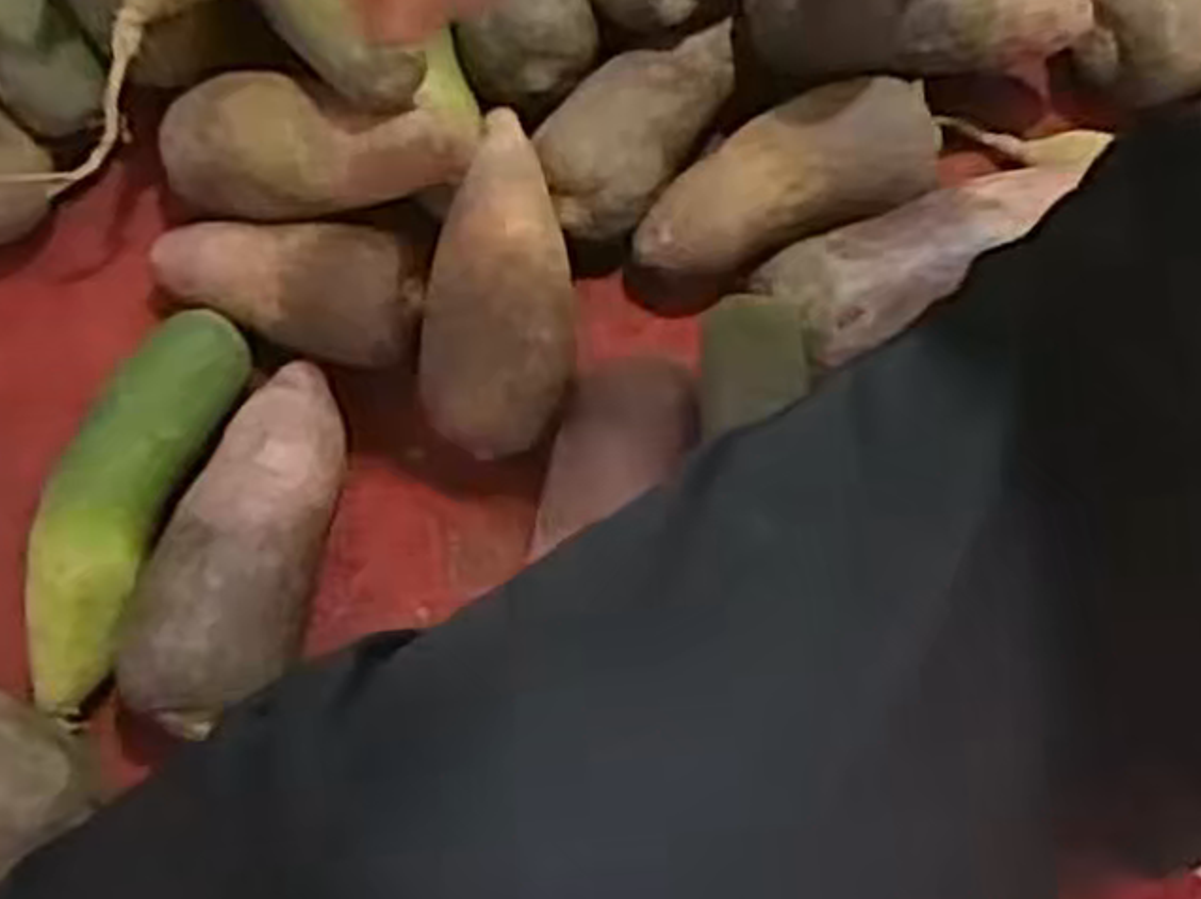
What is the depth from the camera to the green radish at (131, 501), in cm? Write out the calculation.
Opposite edges: (218, 313), (32, 699)
Actual size parallel to the image plane ≈ 20.2 cm
Size in pixels = √((218 - 32)² + (699 - 313)²) = 428 px
Focal length ≈ 1400 px
Depth = focal length × actual size / size in pixels = 1400 × 20.2 / 428 = 66.1 cm
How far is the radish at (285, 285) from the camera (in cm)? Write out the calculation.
Opposite edges: (154, 280), (422, 285)
Actual size parallel to the image plane ≈ 13.2 cm
Size in pixels = √((422 - 154)² + (285 - 280)²) = 268 px
Depth = focal length × actual size / size in pixels = 1400 × 13.2 / 268 = 69.0 cm
